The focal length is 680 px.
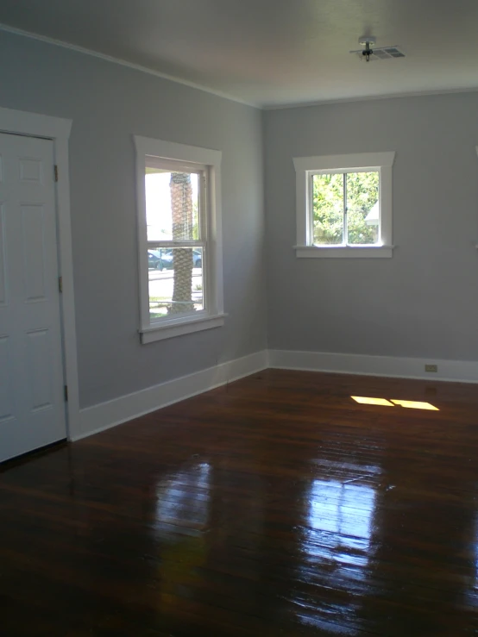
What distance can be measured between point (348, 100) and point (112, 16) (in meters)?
3.25

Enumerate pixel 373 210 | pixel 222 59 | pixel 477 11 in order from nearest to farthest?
pixel 477 11 < pixel 222 59 < pixel 373 210

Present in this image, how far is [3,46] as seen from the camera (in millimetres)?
4125

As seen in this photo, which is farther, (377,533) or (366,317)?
(366,317)

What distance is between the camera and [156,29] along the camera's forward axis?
4.29 metres

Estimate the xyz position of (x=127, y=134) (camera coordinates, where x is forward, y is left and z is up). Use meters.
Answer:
(5.18, 0.85, 1.41)

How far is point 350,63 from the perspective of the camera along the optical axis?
5.22 metres

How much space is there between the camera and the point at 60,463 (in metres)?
4.30

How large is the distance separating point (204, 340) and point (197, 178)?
150 centimetres

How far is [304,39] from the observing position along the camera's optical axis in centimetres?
452

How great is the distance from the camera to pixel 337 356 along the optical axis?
7.06 meters

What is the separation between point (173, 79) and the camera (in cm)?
563

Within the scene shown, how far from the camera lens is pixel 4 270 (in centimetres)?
421

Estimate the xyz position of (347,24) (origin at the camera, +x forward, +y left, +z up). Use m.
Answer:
(4.23, -0.68, 1.84)

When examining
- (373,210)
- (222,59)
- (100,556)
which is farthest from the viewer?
(373,210)

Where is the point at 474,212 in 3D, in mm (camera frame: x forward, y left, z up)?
(6352, -2207, 996)

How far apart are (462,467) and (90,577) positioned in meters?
2.34

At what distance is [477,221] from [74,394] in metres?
4.01

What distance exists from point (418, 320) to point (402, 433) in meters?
2.10

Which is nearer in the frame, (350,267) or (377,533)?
(377,533)

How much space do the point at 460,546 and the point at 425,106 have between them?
4596 millimetres

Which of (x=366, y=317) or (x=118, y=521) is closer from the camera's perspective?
(x=118, y=521)

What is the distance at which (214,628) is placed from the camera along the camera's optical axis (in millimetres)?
2439
